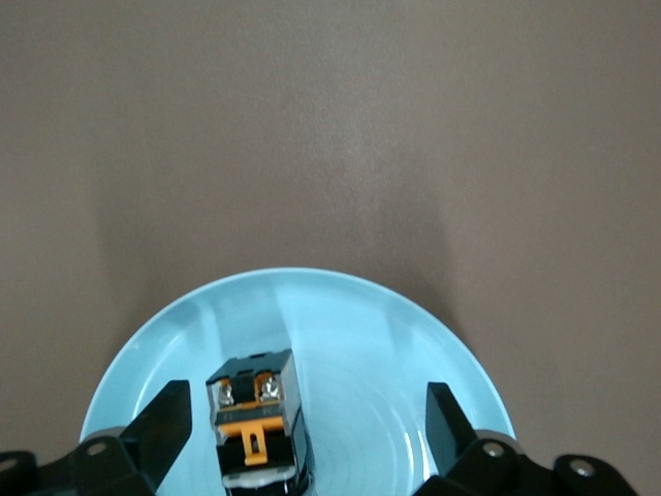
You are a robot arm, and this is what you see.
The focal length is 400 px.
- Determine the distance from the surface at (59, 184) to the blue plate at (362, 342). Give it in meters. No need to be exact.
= 0.16
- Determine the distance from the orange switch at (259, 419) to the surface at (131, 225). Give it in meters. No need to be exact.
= 0.11
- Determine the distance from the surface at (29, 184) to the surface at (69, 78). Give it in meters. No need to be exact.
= 0.05
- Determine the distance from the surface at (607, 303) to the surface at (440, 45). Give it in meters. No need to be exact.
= 0.14
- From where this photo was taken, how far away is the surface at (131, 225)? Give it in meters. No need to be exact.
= 0.19
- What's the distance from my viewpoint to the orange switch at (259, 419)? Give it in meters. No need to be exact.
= 0.15
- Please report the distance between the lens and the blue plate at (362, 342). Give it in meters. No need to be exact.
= 0.18
